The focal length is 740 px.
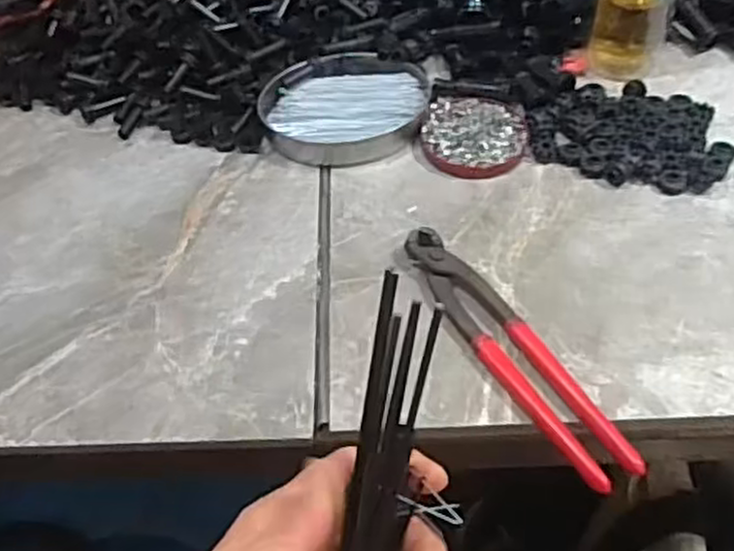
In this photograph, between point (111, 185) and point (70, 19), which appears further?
point (70, 19)

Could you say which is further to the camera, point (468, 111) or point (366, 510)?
point (468, 111)

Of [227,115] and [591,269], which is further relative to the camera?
[227,115]

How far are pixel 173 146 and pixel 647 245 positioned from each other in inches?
14.46

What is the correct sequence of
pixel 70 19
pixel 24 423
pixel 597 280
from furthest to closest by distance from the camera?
pixel 70 19, pixel 597 280, pixel 24 423

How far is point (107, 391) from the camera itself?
452 millimetres

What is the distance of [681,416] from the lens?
1.397ft

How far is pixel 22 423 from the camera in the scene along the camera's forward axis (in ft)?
1.439

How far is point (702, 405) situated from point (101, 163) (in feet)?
1.516

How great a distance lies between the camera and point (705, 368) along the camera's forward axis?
44.5 centimetres

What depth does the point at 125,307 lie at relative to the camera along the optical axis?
0.490m

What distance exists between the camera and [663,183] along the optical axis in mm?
536

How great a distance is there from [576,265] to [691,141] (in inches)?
5.82

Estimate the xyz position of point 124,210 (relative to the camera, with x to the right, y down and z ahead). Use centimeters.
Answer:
(-18.3, -4.9, 54.9)

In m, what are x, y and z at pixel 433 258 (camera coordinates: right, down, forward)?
(0.044, -0.011, 0.489)

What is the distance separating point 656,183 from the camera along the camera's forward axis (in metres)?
0.538

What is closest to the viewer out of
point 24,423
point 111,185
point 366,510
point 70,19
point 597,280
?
point 366,510

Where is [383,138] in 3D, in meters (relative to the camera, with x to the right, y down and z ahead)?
(0.013, -0.107, 0.577)

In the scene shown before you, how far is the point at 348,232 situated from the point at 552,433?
0.199 meters

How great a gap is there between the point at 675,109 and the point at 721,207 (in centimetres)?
10.0

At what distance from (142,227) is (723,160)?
1.411 ft

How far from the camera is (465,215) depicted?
532mm

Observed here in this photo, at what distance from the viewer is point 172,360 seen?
1.527ft
